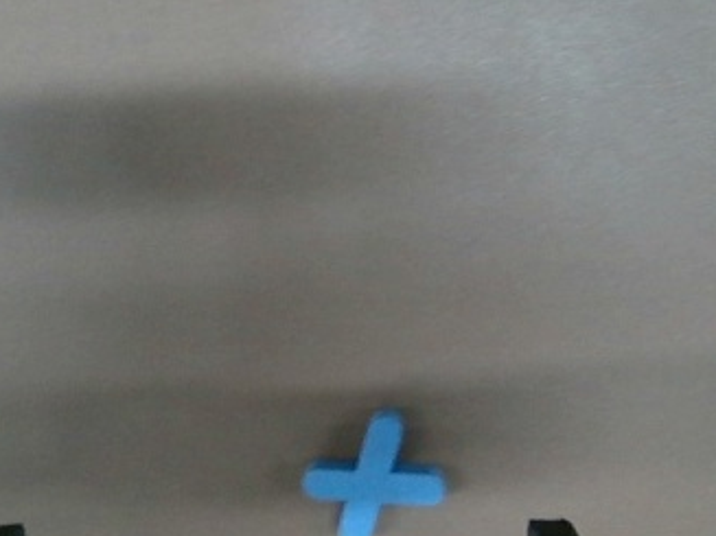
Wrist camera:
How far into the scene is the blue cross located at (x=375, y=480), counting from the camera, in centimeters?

About 22.7 centimeters.

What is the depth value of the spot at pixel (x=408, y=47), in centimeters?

Around 21.0 centimeters.

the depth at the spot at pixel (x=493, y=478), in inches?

Somewhere near 9.2 inches.

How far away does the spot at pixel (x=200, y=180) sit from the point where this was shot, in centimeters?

Around 21.7 centimeters.

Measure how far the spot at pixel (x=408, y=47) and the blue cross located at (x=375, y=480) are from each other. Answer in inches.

roughly 4.4 inches

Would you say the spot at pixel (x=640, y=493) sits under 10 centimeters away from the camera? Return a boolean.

false

